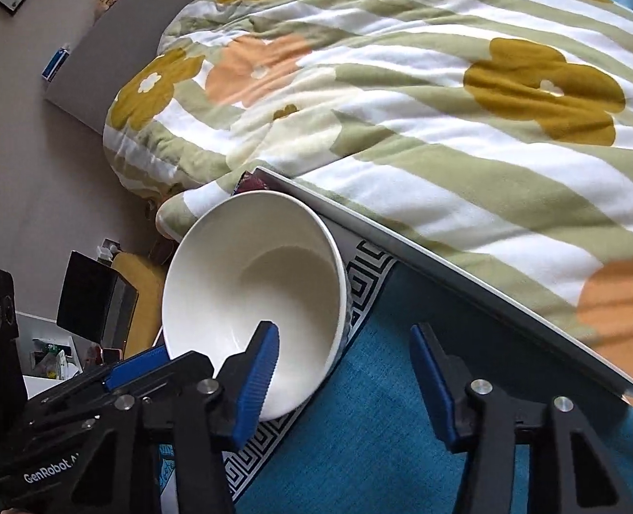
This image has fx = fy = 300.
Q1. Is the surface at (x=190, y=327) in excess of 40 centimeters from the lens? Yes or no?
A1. no

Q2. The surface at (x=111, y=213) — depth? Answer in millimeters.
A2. 991 millimeters

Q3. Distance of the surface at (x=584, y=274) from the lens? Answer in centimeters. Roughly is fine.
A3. 22 centimeters

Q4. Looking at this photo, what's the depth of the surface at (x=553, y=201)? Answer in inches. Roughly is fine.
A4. 10 inches

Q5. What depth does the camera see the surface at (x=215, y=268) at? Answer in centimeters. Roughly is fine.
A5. 17 centimeters

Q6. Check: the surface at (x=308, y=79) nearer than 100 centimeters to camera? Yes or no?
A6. yes

